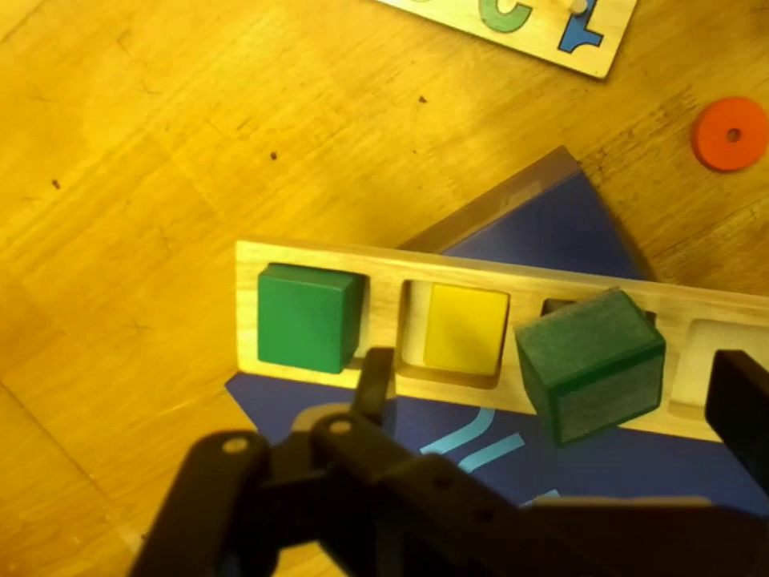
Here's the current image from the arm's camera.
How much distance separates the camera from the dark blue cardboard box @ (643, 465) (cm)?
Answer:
Around 23.5 cm.
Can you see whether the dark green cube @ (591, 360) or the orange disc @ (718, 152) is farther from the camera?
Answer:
The orange disc.
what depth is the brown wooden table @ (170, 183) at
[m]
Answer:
Around 0.352 m.
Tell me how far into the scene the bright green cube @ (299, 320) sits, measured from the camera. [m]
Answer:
Around 0.206 m.
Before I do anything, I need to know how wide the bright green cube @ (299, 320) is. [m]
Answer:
Around 0.037 m.
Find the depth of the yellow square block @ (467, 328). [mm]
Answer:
Around 214 mm.
